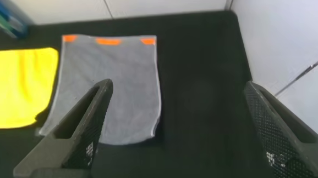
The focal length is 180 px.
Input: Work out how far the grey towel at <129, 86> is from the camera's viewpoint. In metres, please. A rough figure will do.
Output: 0.53 m
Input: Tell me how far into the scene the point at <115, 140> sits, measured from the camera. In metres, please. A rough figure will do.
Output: 0.47 m
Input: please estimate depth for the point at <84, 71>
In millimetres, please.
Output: 562 mm
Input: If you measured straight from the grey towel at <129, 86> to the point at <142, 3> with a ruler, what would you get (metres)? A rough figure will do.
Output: 0.30 m
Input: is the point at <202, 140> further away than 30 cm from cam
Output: yep
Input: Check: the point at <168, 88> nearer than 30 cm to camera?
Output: nope
